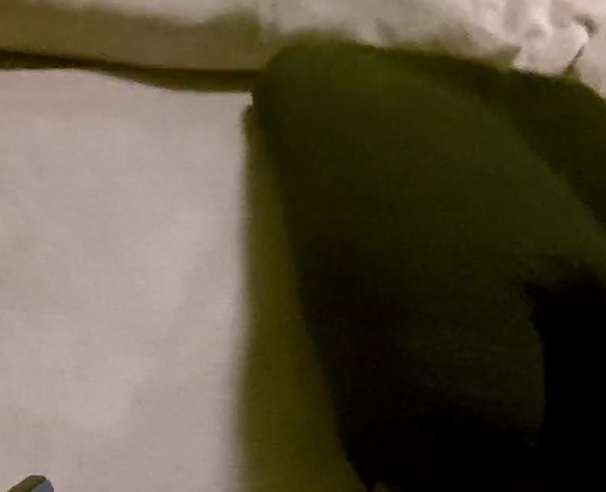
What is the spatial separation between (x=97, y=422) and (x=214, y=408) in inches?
1.56

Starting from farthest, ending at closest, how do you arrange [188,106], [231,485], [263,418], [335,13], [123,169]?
[335,13]
[188,106]
[123,169]
[263,418]
[231,485]

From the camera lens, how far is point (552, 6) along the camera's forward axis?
513 millimetres

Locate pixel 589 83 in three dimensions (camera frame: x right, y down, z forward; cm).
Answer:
(29.3, -17.2, 52.7)

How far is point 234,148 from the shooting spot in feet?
1.074

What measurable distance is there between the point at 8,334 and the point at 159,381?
0.056 meters

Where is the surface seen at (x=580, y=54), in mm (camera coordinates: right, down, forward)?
(286, -203, 527)

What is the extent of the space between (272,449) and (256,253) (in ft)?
0.331

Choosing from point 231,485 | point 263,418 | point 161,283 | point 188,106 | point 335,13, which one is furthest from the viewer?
point 335,13

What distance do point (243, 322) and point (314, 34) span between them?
263 mm

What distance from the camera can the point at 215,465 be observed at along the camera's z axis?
0.169 m

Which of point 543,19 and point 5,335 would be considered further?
point 543,19

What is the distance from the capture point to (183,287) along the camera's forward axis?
228 millimetres

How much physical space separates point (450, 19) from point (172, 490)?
420mm

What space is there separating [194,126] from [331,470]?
0.225m

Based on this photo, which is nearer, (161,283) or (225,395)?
(225,395)

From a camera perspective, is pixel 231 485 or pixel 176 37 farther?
pixel 176 37

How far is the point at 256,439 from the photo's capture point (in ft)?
0.597

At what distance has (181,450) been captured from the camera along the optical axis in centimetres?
17.0

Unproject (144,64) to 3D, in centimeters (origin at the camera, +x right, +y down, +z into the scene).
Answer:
(-10.4, -12.7, 37.7)

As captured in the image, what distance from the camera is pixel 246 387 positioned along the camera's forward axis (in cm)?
19.8

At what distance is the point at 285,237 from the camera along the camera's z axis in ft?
0.898

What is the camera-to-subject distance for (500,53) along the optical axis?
47.7 cm
